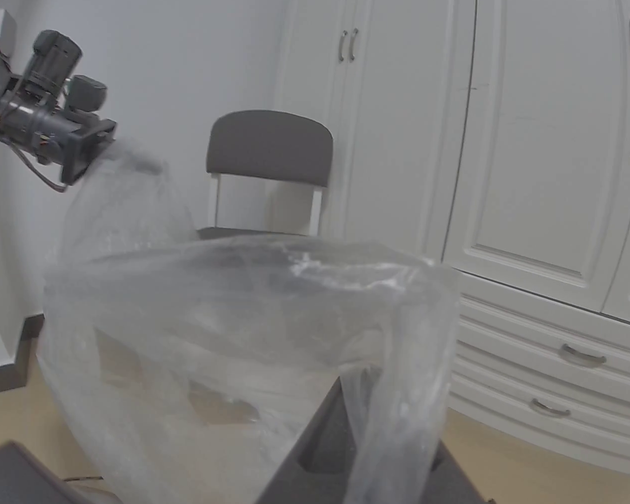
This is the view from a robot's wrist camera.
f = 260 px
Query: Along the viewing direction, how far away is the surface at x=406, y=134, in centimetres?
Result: I'd estimate 61.3 cm.
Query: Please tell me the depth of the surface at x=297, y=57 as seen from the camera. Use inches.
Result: About 33.7 in from the camera.
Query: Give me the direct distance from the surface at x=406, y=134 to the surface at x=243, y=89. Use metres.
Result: It comes to 0.737 m.
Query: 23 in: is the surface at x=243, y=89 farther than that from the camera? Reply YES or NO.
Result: YES.
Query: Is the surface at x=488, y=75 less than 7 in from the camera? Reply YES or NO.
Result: NO.
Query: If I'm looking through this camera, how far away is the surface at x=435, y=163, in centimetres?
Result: I'd estimate 57.2 cm.
